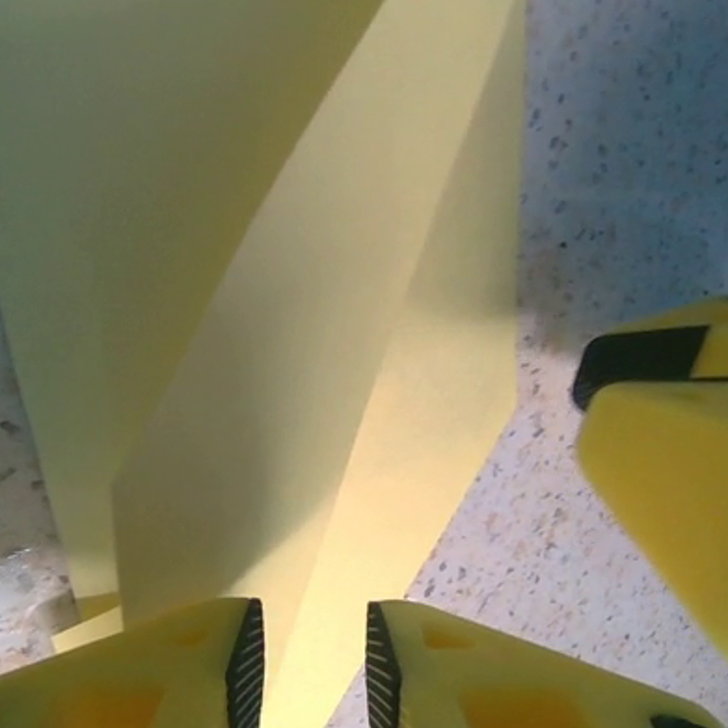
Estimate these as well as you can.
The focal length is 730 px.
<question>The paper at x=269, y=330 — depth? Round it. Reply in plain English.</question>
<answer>It's about 11 cm away.</answer>
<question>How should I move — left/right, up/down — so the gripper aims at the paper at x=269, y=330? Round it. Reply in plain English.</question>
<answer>Jog 1 cm to the left and 3 cm up.</answer>
